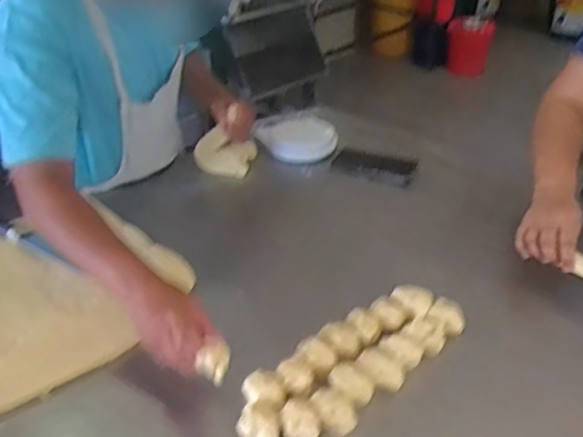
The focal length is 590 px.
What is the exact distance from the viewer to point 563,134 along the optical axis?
971 mm

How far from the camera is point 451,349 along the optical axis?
0.804 meters

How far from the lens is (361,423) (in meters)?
0.710

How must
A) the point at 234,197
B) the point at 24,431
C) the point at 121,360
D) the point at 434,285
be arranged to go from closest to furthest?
the point at 24,431, the point at 121,360, the point at 434,285, the point at 234,197

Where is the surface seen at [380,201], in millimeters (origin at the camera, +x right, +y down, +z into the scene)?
(160, -31, 1073)

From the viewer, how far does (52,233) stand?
98.9 cm

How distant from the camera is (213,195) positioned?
1225 mm

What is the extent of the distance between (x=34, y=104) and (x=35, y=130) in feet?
0.120

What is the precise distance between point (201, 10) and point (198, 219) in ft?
1.355

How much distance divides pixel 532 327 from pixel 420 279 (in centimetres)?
17.2

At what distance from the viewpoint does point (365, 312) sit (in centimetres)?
83.0

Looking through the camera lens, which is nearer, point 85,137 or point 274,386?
point 274,386

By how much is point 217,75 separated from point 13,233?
1730 millimetres

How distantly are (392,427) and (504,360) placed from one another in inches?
7.38

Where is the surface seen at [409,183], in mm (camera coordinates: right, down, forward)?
(228, -68, 1149)

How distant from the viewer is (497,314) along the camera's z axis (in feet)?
2.909

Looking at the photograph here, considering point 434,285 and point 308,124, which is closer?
point 434,285

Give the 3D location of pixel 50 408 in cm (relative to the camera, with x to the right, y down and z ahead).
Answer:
(-30.5, 24.0, 74.6)

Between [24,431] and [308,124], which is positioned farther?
[308,124]

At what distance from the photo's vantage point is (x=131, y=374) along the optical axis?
0.786 m

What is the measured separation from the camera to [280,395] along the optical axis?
2.354 feet

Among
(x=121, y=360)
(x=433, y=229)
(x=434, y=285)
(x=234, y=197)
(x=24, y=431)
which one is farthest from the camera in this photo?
(x=234, y=197)

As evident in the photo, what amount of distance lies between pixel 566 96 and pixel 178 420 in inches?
30.67
